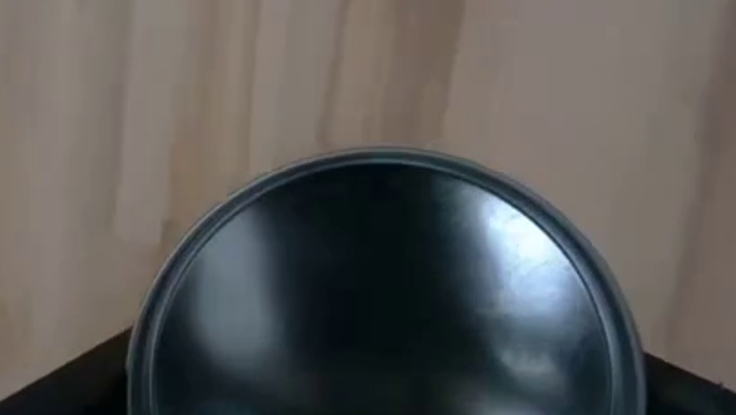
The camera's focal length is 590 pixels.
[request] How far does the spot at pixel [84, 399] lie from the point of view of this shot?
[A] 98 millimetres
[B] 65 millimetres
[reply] B
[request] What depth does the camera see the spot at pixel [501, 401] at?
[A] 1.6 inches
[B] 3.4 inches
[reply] B
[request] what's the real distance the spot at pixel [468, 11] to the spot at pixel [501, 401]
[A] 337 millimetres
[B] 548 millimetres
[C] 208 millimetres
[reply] C
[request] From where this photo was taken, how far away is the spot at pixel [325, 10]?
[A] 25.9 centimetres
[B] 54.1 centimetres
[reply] A
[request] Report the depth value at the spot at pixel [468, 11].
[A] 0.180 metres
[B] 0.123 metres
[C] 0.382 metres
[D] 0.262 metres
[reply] D
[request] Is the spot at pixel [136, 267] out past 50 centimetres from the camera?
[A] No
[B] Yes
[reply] A
